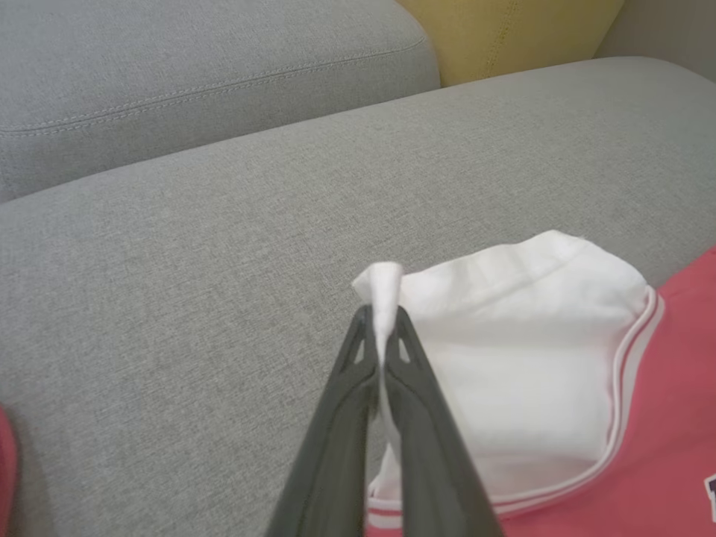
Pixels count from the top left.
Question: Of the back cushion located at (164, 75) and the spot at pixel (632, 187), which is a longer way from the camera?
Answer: The back cushion located at (164, 75), I'd say.

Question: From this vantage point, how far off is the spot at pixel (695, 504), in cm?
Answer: Around 14.5 cm.

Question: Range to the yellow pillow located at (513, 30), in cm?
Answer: Looks like 49.4 cm.

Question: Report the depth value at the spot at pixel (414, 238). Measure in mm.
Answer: Somewhere near 220 mm.

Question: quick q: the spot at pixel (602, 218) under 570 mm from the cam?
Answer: yes

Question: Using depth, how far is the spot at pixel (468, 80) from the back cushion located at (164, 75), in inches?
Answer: It's about 16.6 in.

